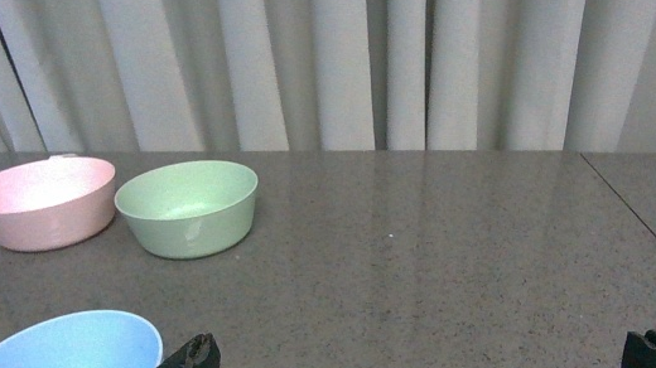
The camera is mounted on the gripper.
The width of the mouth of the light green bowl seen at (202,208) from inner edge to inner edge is 114 millimetres.
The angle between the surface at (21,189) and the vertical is 26 degrees.
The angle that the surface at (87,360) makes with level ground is 86 degrees.
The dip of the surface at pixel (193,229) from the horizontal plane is 76 degrees.
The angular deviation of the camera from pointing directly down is 66 degrees.
